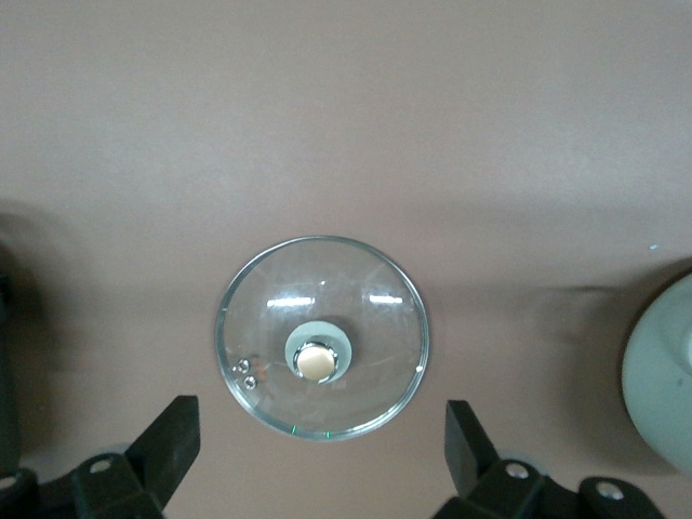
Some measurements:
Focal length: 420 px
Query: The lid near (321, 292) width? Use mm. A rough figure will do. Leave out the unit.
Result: 243
